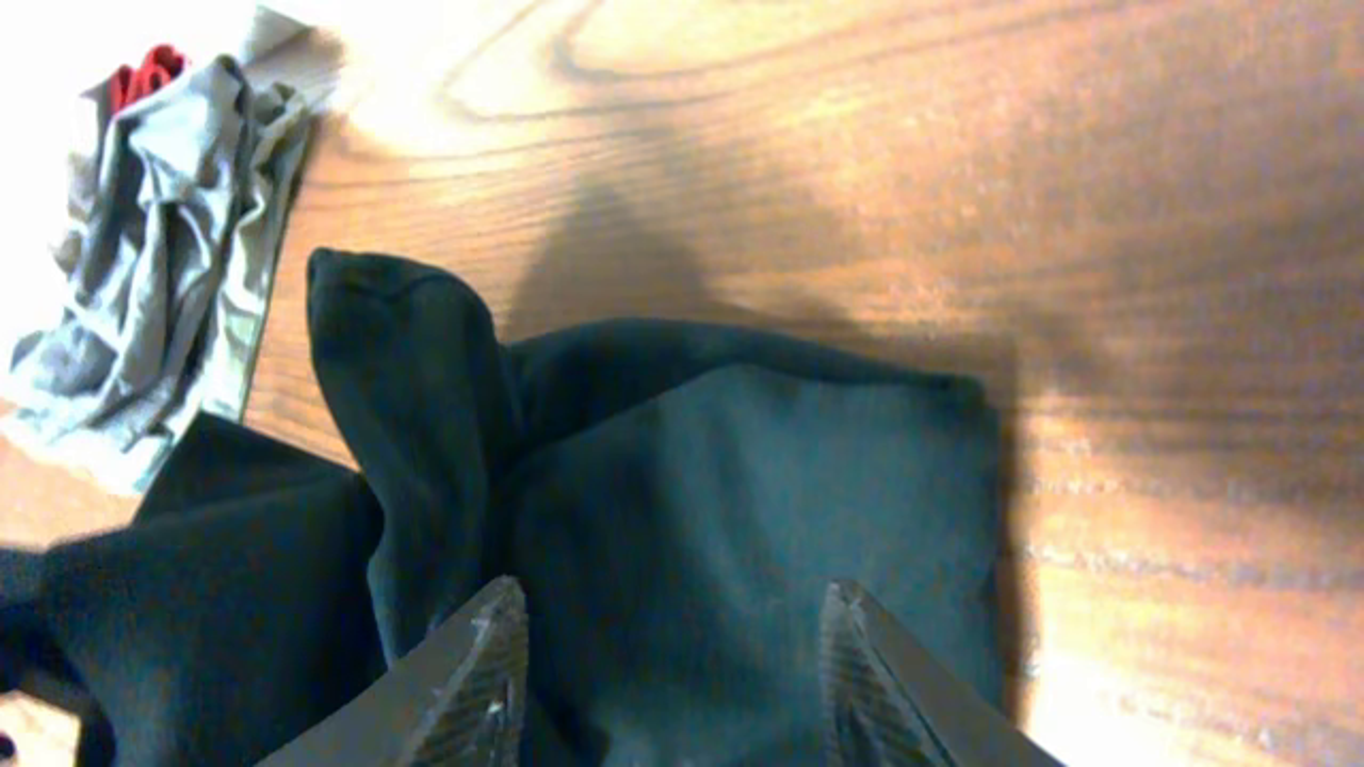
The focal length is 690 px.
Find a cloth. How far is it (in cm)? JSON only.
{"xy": [143, 358], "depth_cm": 40.4}
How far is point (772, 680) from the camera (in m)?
0.188
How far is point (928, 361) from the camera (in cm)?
19.3
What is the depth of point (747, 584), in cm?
19.4
